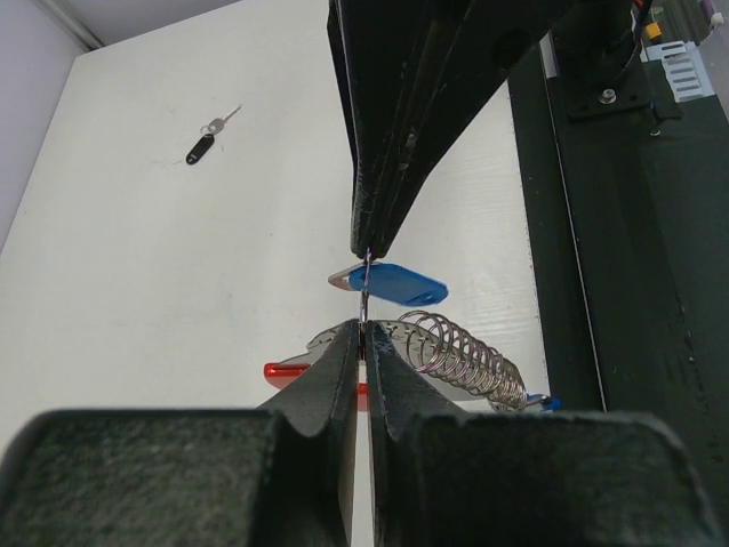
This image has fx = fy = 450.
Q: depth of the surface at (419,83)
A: 10.7 centimeters or so.
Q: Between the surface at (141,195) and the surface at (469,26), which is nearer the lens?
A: That's the surface at (469,26).
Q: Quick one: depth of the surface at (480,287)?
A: Its depth is about 38.5 centimeters.
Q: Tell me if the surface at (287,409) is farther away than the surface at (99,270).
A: Nope
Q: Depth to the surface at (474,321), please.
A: I'd estimate 37.5 centimeters.
